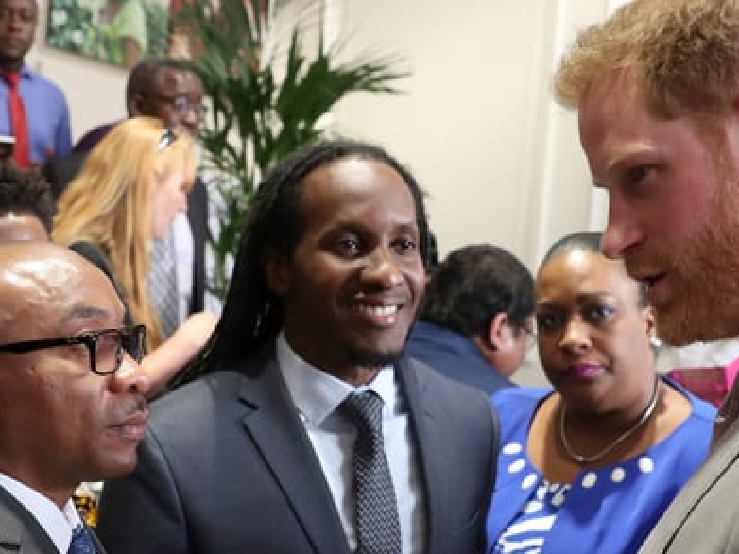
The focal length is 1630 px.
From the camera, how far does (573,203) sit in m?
9.23

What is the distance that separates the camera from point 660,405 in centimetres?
321

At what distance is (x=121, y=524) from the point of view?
2.47 metres

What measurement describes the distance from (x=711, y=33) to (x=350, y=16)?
8.53 meters

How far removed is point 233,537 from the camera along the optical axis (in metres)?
2.49

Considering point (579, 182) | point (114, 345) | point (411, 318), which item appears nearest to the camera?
point (114, 345)

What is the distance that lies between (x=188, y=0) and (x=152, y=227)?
14.9 ft

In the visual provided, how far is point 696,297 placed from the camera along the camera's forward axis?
1618mm

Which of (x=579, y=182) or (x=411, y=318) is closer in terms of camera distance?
(x=411, y=318)

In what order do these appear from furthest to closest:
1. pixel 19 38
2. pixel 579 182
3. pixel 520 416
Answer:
pixel 579 182 > pixel 19 38 > pixel 520 416

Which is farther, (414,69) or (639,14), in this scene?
(414,69)

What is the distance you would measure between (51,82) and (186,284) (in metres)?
2.36

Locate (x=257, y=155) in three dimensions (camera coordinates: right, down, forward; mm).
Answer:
(-481, -516, 7013)

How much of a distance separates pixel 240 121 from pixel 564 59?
5.31 meters

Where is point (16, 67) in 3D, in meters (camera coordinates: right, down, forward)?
(-1.46, -0.87, 6.70)

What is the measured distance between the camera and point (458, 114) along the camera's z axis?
9.61 metres

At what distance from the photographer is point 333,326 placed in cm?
276

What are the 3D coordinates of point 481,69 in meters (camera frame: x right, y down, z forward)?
(0.63, -1.19, 9.60)

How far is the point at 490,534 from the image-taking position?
2.96 m

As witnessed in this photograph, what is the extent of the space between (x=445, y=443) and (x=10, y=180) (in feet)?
3.71

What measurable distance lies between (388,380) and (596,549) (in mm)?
466

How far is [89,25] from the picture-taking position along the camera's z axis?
8.13 meters

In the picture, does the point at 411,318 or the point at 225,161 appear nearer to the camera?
the point at 411,318
